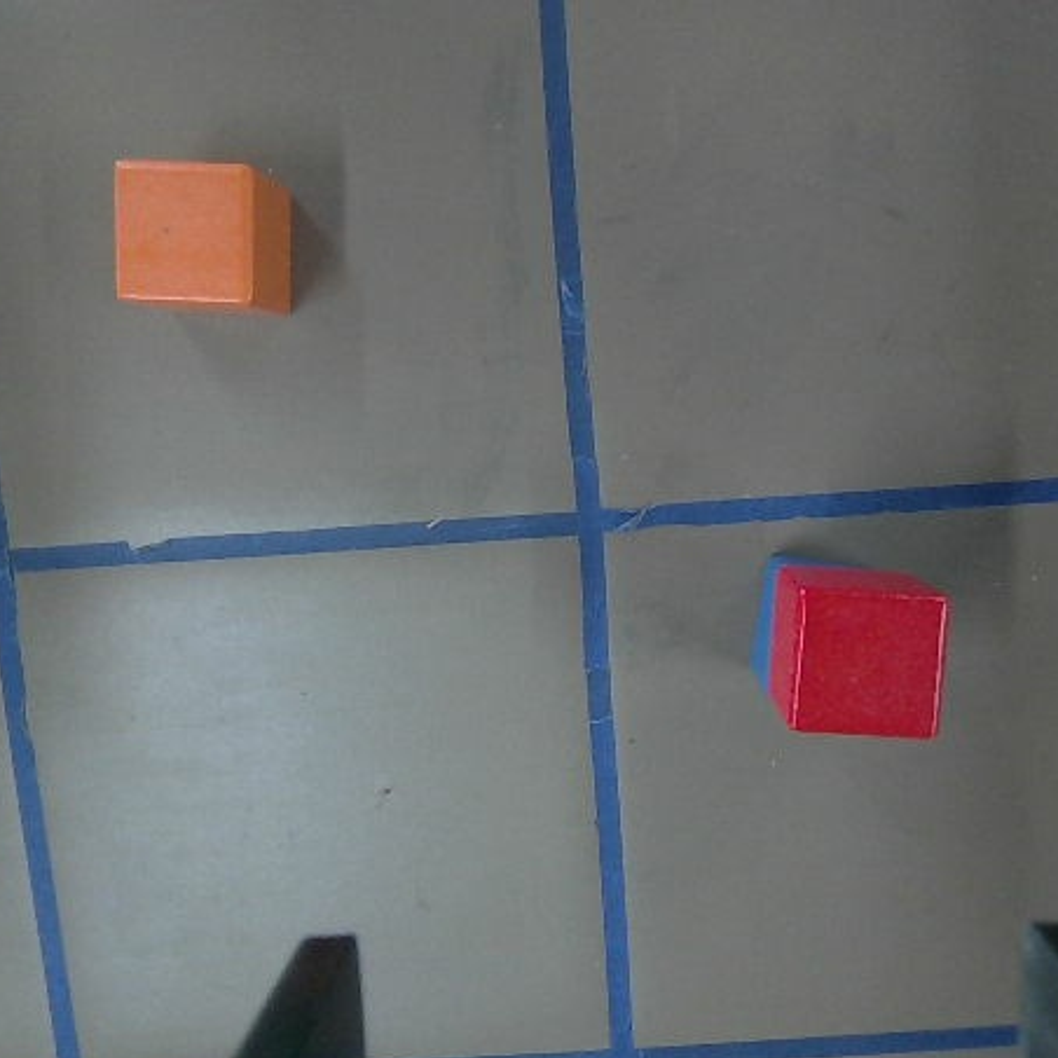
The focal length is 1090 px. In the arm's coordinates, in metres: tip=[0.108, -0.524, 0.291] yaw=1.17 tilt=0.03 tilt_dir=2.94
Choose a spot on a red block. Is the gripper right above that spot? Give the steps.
Red block: at (857, 654)
Spot straight below the gripper: (639, 644)
Offset right in the picture ≈ 0.069 m
Offset up in the picture ≈ 0.011 m
Picture right, in the arm's axes = (cos(yaw), sin(yaw)) = (cos(1.17), sin(1.17)) = (0.390, 0.921)
Picture up, in the arm's axes = (-sin(yaw), cos(yaw)) = (-0.921, 0.390)
Move = offset right × picture right + offset up × picture up = 0.069 × (0.390, 0.921) + 0.011 × (-0.921, 0.390) = (0.017, 0.068) m
Target = tip + move = (0.108, -0.524) + (0.017, 0.068) = (0.125, -0.456) m
Length of the move = √(0.017² + 0.068²) = 0.070 m
Lined up (within 0.02 m)? 0.070 ≥ 0.02, so no
